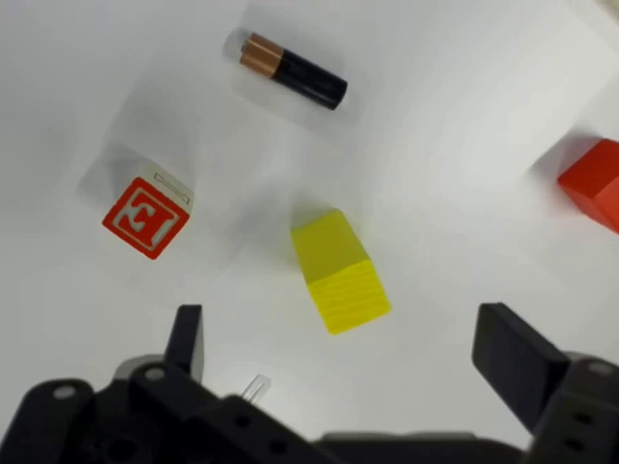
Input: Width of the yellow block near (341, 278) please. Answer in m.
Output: 0.026 meters.
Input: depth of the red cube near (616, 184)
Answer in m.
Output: 0.224 meters.
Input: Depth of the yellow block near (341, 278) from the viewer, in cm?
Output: 20.0 centimeters.
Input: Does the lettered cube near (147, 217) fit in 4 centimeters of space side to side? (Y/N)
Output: Y.
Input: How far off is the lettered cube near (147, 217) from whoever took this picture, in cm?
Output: 21.9 centimeters.
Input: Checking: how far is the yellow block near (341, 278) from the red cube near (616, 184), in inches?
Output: 5.2 inches.
